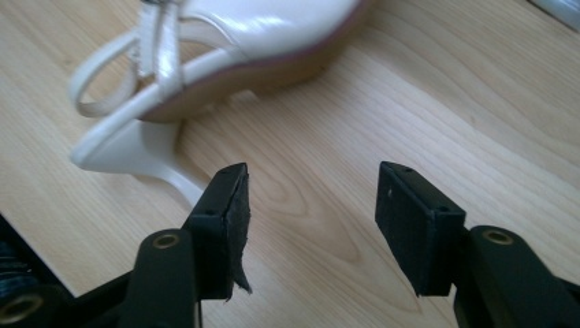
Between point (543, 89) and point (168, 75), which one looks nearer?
point (168, 75)

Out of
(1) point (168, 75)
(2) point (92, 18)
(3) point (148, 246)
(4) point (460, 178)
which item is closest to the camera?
(3) point (148, 246)

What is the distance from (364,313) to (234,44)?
144 mm

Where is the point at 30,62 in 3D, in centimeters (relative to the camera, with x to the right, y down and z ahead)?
(-16.6, -6.6, 18.9)

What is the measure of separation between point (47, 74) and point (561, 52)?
315mm

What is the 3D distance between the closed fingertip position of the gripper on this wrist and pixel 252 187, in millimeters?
64

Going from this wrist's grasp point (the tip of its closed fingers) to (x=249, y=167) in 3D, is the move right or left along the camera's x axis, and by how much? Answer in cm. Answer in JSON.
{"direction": "left", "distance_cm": 3.1}

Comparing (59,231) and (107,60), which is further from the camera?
(59,231)

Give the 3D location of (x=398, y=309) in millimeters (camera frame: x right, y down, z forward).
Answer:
(57, 75, 153)

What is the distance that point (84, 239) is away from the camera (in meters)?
0.167

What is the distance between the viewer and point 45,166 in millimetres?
176

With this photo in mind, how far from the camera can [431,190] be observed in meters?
0.082

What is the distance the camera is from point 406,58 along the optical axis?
17.8 centimetres

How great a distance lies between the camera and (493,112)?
0.557 ft

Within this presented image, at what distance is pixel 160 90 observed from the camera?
0.124m

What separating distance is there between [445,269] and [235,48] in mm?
105

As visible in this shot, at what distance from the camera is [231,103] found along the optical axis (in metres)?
0.179

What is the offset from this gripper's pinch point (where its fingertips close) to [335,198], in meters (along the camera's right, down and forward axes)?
(0.017, 0.011, 0.053)

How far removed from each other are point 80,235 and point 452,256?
0.611ft

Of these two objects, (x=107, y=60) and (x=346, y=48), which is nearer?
(x=107, y=60)

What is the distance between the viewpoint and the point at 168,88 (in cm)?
12.3

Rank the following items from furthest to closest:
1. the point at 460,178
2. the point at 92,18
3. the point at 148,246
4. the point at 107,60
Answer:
the point at 92,18 → the point at 460,178 → the point at 107,60 → the point at 148,246

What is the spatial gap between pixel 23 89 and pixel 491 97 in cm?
28.5

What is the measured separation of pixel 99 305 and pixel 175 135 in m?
0.115

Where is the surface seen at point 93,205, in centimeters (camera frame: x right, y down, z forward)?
(-11.3, 2.4, 17.1)

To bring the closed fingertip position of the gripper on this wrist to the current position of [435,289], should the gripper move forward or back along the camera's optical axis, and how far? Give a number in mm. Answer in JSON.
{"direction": "back", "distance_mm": 36}

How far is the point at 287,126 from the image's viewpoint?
17.4 cm
